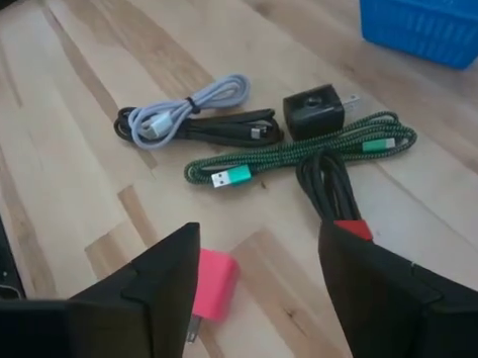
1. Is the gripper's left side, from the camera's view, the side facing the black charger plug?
no
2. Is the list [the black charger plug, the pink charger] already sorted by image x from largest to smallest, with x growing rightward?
yes
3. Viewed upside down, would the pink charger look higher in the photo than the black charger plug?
yes
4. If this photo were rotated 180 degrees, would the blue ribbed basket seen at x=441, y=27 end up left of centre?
yes
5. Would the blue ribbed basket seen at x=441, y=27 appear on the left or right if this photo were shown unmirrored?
right
